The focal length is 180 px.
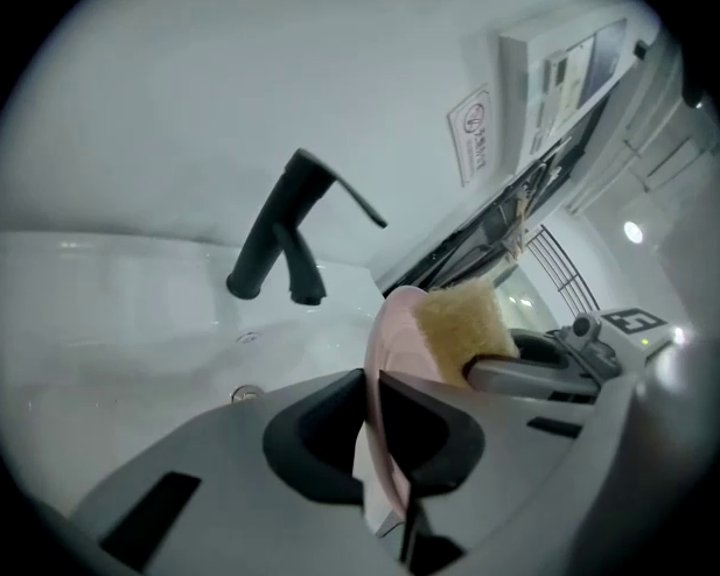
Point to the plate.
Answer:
(393, 356)

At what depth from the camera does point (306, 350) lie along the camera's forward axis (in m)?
0.293

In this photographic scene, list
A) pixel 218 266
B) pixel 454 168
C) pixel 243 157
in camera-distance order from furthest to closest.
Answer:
pixel 454 168, pixel 218 266, pixel 243 157

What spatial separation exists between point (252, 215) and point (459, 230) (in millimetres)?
640

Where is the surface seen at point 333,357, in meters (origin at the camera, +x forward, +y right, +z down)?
(0.328, -0.052, 0.136)

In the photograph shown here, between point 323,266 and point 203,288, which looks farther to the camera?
point 323,266

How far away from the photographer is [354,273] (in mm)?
452

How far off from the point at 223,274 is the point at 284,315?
0.103 metres

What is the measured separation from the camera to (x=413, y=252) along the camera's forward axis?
0.605 metres

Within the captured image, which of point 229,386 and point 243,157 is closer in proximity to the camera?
point 243,157

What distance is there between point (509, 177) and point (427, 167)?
40.0 cm

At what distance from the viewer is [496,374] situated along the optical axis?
0.088 metres

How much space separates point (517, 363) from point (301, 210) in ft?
0.685

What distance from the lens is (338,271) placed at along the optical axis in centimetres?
40.8

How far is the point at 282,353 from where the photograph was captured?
0.266 m

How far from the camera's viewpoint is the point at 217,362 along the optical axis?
0.653ft

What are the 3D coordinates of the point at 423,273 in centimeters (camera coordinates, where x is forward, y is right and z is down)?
(68.0, 25.2, -5.8)

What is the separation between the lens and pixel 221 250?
208mm
